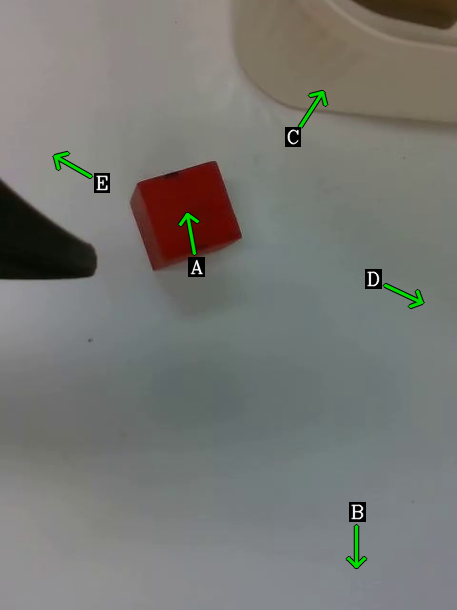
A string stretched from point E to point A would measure 4.0 in.
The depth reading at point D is 16.9 in.
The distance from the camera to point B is 15.9 in.
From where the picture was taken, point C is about 14.7 in away.
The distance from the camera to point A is 13.3 in.
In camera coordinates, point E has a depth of 14.7 in.
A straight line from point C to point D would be 6.6 in long.
